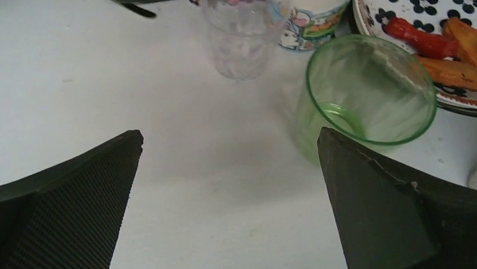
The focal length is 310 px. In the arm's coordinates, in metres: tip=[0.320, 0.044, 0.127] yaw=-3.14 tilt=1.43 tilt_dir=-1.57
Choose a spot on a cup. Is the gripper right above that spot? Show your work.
Cup: pixel (246, 9)
Spot straight below the gripper: (224, 201)
Error right in the picture ≈ 0.020 m
Error up in the picture ≈ 0.170 m
Picture right, in the arm's axes = (cos(yaw), sin(yaw)) = (cos(-3.14), sin(-3.14)) = (-1.000, -0.002)
Picture up, in the arm's axes = (-sin(yaw), cos(yaw)) = (0.002, -1.000)
Move = error right × picture right + error up × picture up = 0.020 × (-1.000, -0.002) + 0.170 × (0.002, -1.000) = (-0.020, -0.170) m
Target = tip + move = (0.320, 0.044) + (-0.020, -0.170) = (0.300, -0.126) m
Length of the move = √((-0.020)² + (-0.170)²) = 0.171 m
Lined up (within 0.02 m)? 0.171 ≥ 0.02, so no
